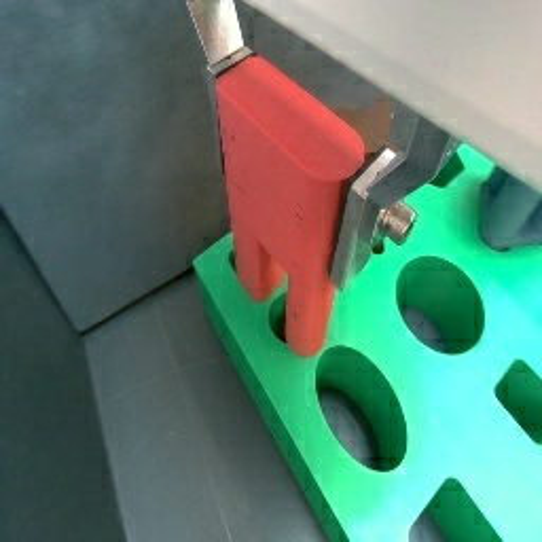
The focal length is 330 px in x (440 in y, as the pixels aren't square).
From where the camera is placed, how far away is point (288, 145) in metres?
0.115

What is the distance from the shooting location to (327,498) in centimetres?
15.5

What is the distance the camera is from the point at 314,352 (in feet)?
0.602

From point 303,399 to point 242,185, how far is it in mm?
89

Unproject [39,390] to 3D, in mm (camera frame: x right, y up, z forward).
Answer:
(-127, -50, 185)

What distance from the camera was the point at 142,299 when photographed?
0.861 ft

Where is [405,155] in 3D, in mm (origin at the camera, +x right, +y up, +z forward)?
(40, 25, 95)

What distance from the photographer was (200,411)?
22.3cm

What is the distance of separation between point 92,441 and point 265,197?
0.164 m

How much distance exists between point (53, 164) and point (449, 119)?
23.4 cm

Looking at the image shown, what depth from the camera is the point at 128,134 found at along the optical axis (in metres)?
0.229

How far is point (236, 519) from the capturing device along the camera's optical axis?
0.637 feet

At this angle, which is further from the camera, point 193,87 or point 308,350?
point 193,87

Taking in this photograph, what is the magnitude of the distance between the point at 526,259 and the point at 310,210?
0.180m

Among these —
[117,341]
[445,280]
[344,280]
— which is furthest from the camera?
[117,341]

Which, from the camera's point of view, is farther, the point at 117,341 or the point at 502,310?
the point at 117,341

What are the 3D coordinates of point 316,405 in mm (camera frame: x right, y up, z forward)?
(27, -52, 174)

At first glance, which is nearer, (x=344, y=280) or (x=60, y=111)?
(x=344, y=280)

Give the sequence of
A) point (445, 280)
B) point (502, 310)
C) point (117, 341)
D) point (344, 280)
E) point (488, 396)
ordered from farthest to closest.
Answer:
point (117, 341)
point (445, 280)
point (502, 310)
point (488, 396)
point (344, 280)

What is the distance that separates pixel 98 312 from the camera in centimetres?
24.6

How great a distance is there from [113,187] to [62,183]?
31 millimetres

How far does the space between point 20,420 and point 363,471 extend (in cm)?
17.1

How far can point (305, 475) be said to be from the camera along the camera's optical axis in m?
0.171
